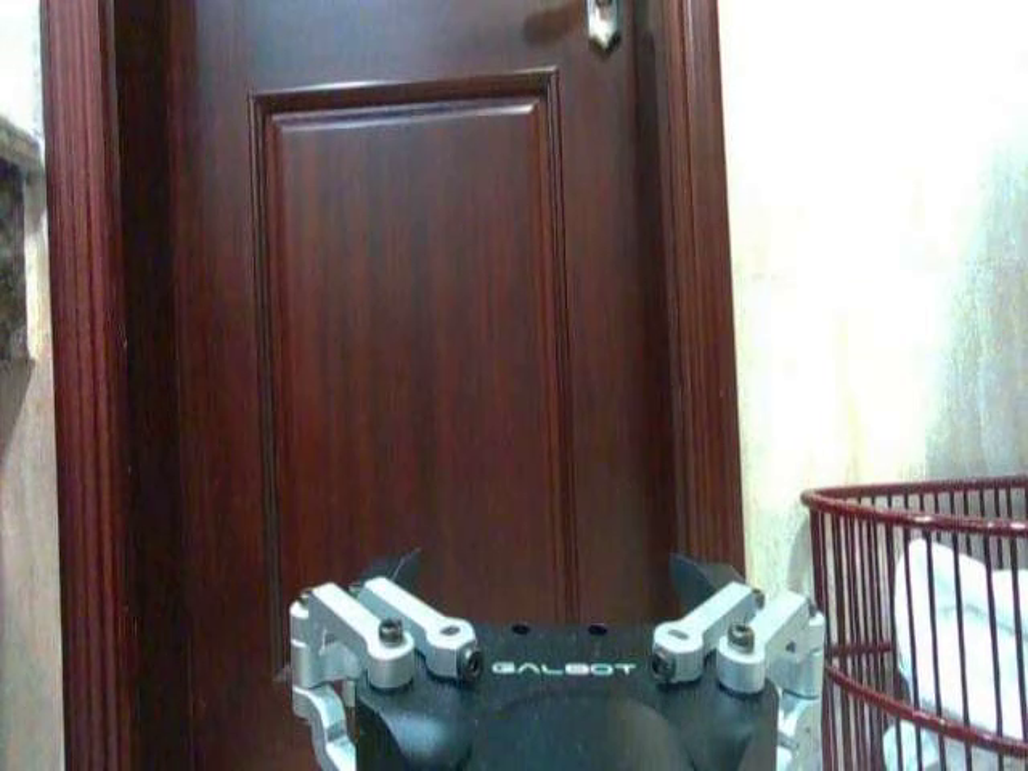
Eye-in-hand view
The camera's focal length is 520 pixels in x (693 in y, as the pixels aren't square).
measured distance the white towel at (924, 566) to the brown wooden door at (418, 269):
64 cm
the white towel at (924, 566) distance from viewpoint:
49 cm
